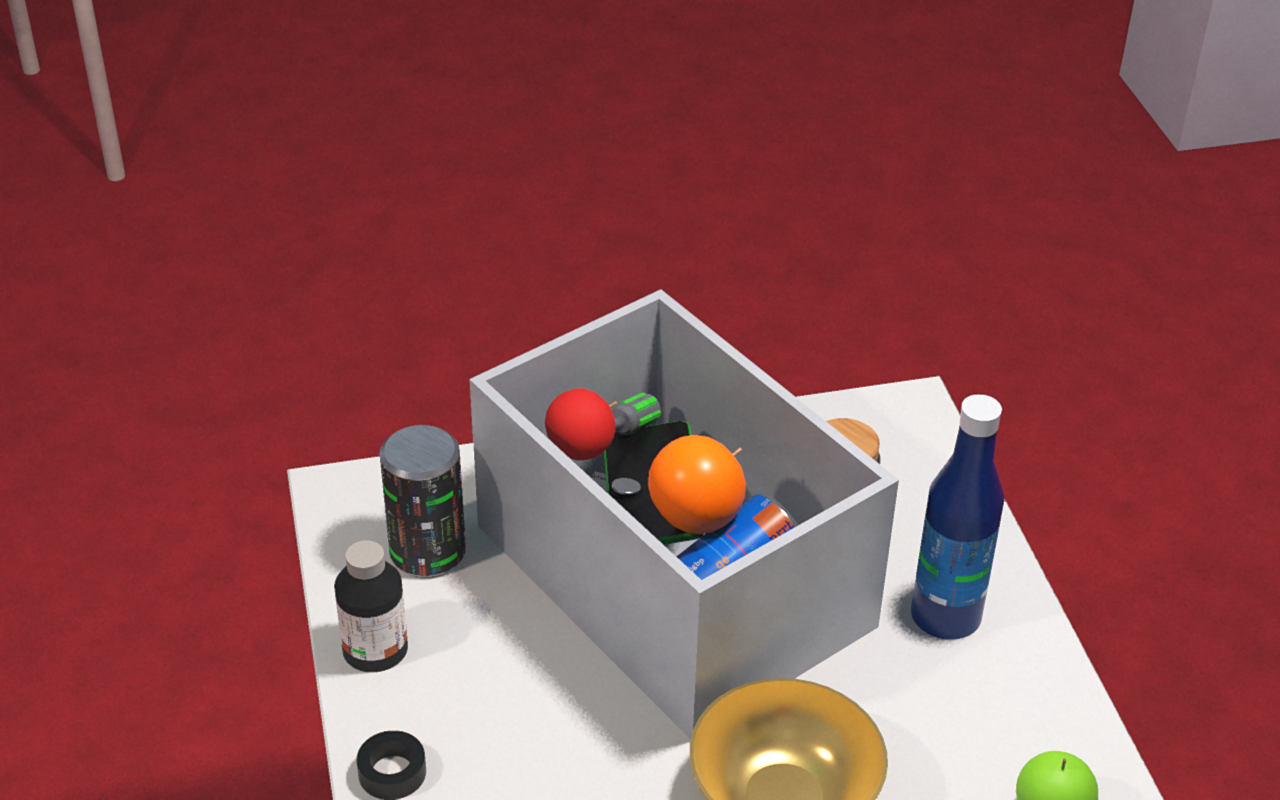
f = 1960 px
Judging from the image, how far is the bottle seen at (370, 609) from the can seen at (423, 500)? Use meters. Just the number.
0.11
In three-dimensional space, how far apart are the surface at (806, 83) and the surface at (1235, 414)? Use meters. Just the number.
1.02
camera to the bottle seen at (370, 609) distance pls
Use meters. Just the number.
1.55
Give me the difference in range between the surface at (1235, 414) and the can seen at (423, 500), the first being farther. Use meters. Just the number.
1.17
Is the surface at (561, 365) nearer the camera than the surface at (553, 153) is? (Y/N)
Y
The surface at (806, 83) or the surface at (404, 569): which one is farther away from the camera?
surface at (806, 83)
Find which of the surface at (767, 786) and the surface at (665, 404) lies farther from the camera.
surface at (665, 404)
